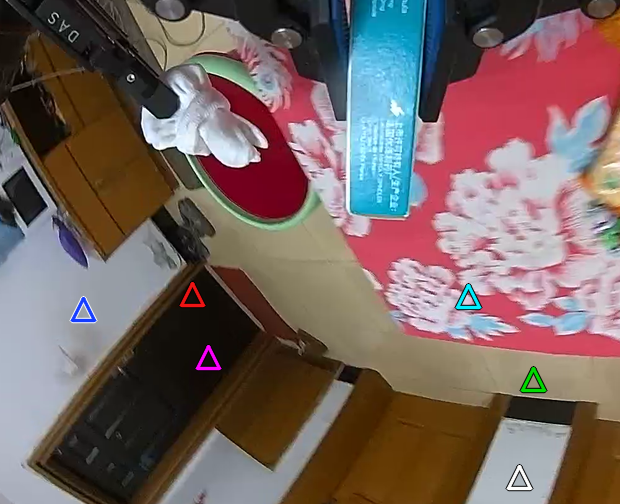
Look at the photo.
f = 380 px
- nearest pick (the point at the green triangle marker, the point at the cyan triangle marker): The point at the cyan triangle marker
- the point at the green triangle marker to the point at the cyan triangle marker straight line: 142 centimetres
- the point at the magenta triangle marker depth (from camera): 279 centimetres
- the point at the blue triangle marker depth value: 208 centimetres
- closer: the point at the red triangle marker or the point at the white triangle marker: The point at the white triangle marker
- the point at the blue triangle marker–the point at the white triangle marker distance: 251 centimetres
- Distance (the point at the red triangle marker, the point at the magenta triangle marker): 50 centimetres
